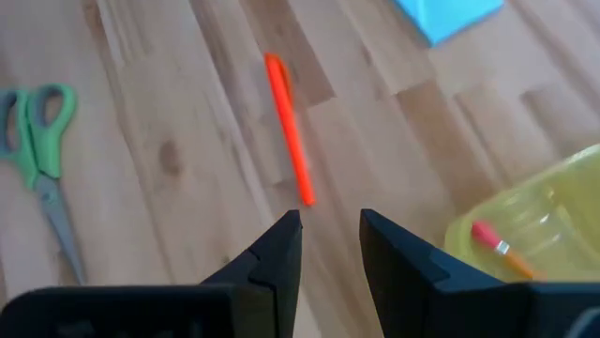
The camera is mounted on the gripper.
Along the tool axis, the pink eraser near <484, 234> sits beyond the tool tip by 3.8in.
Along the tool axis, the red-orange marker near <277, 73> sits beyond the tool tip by 7.0in.
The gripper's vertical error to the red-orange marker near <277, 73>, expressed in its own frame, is 1.6in up.
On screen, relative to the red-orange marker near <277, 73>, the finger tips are lower.
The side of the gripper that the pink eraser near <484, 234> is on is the right.
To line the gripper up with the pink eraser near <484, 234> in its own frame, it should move 4.7in right and 2.6in down.
